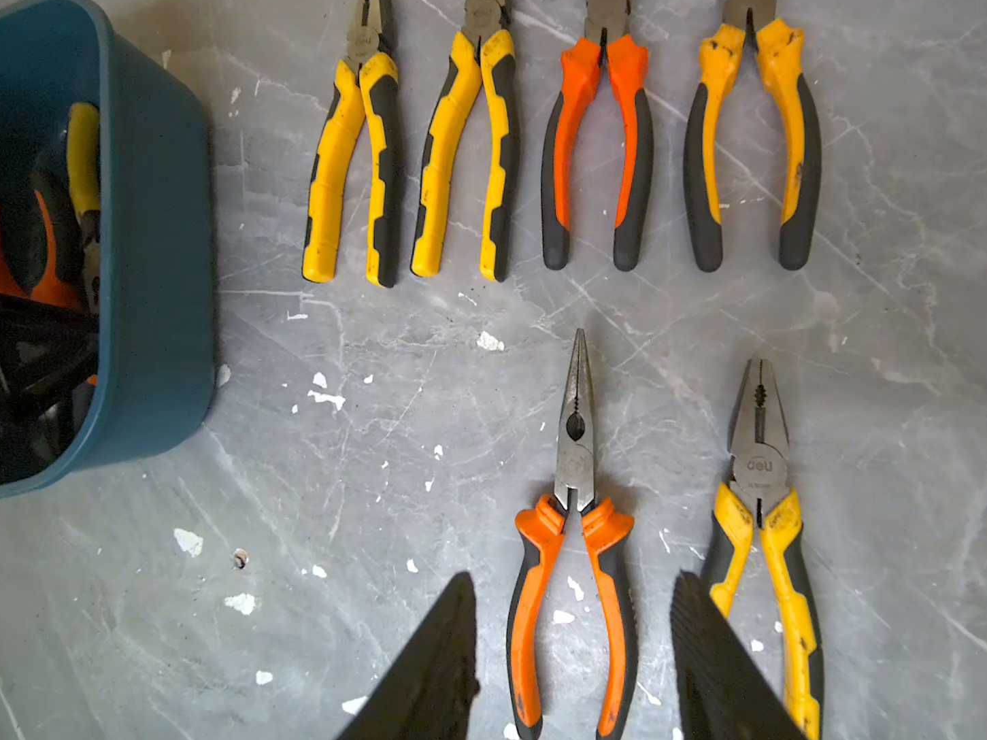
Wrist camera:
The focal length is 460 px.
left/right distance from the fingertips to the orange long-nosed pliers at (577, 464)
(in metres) The left/right gap between the gripper fingers and the orange long-nosed pliers at (577, 464) measures 0.005 meters to the right.
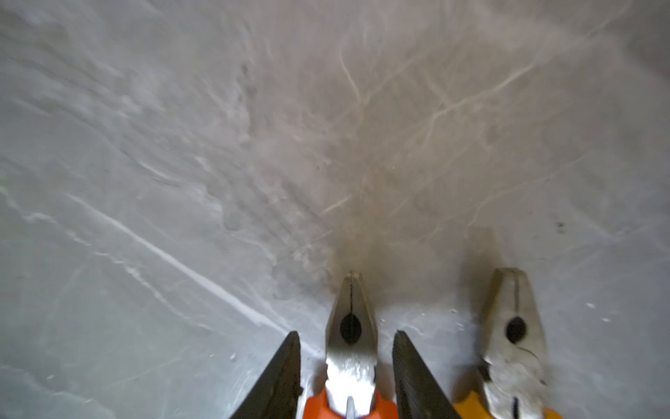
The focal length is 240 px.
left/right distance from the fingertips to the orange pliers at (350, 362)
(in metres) The left/right gap between the gripper fingers and the orange pliers at (350, 362) measures 0.003 meters to the right.
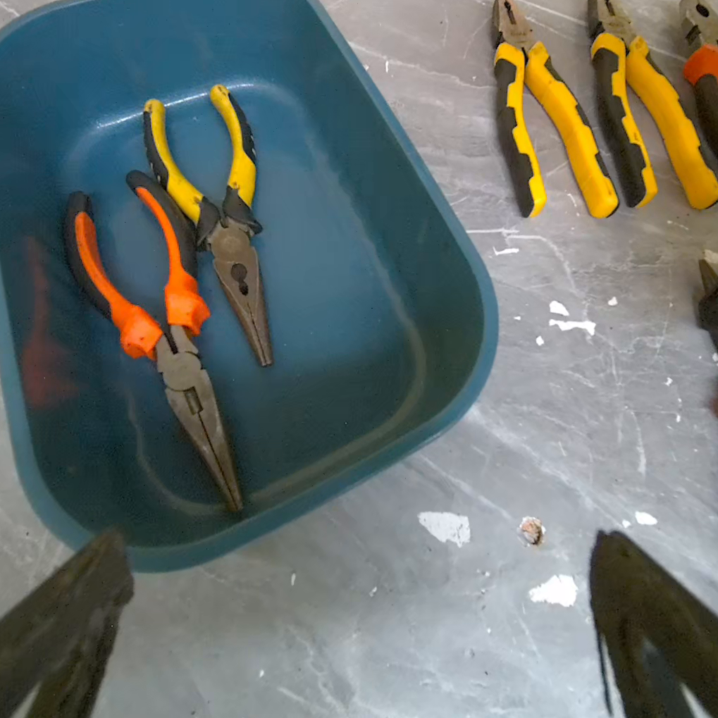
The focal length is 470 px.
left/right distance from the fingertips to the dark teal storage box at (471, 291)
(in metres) The left/right gap between the gripper fingers and the dark teal storage box measures 0.045 meters to the right.
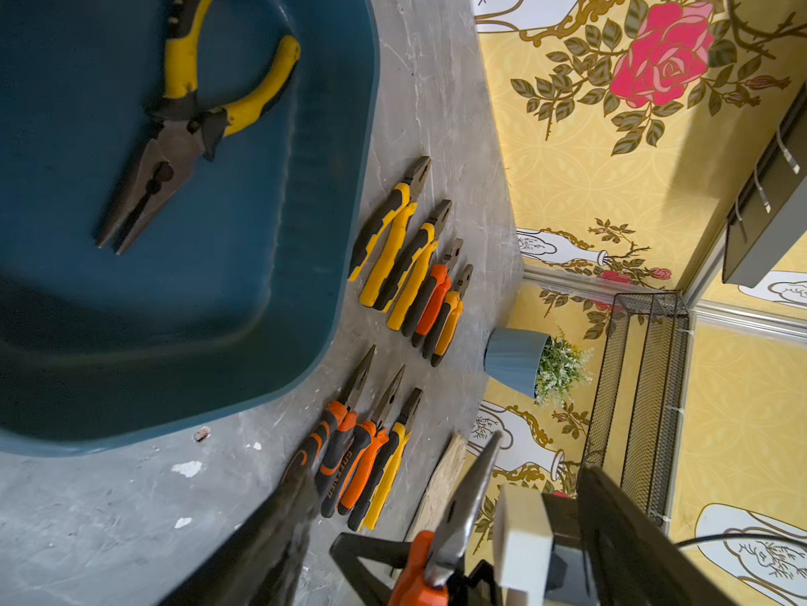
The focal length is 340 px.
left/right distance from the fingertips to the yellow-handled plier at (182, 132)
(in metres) The left/right gap between the gripper fingers and the yellow-handled plier at (182, 132) measures 0.137 meters to the left.
